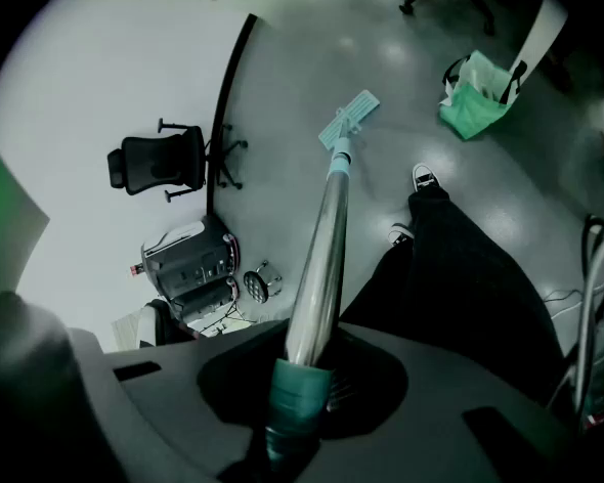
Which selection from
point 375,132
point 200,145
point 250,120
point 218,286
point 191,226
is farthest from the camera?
point 218,286

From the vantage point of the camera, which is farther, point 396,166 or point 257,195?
point 257,195

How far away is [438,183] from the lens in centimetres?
47.2

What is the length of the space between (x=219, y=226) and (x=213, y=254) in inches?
16.13

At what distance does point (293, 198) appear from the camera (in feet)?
3.330

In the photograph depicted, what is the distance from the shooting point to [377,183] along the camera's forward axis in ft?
2.144

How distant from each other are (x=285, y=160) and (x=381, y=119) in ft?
2.070

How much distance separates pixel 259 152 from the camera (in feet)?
3.620

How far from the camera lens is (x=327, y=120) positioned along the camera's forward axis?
698 millimetres

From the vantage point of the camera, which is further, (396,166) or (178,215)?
(178,215)

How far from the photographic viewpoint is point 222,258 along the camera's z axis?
170.6cm

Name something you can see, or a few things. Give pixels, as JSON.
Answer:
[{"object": "teal grip", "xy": [294, 399]}, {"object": "pole", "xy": [321, 255]}]

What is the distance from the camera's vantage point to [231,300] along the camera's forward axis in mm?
2382

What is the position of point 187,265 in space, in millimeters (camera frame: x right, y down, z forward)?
(-1206, 251, 1416)

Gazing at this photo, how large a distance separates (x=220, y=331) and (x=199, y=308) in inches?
28.56

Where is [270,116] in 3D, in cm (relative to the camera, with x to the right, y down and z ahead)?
(-22.8, -89.9, 92.2)

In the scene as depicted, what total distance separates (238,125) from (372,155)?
126.4cm

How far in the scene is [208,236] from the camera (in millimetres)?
1675
